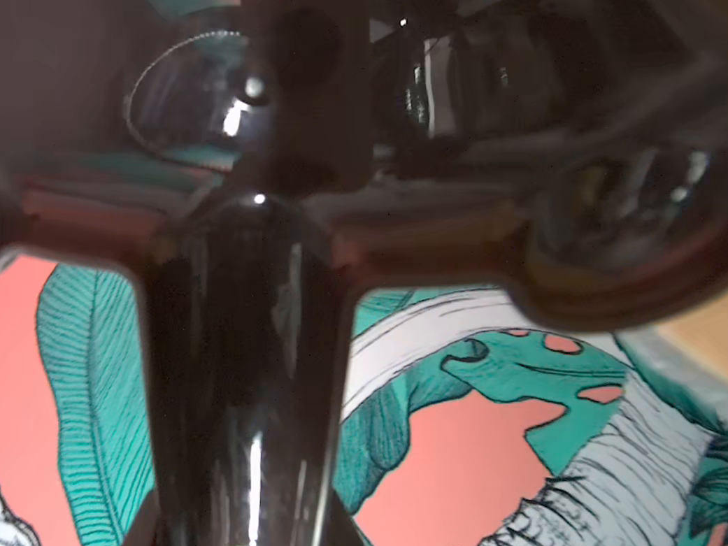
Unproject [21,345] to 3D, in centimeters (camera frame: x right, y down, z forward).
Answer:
(-31.7, 6.5, 37.9)

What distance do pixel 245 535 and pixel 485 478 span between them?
1.241 feet

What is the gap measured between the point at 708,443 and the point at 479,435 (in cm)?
17.2

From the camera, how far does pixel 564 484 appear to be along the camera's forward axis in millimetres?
425

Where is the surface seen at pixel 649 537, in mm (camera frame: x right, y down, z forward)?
(199, 181, 424)

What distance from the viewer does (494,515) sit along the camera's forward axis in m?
0.409

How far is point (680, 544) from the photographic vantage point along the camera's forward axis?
0.427m

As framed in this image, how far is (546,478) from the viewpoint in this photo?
1.391 ft

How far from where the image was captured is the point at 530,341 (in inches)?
18.03

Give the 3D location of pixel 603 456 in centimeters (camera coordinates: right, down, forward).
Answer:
(17.6, 13.2, 43.7)

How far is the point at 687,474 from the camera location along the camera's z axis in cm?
44.5

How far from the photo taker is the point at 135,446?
1.219ft

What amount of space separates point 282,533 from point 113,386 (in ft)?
1.246

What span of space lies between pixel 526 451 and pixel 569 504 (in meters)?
0.043

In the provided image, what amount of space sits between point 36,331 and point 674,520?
54.0 centimetres

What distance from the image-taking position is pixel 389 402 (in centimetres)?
42.1

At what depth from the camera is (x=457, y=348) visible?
0.445 m
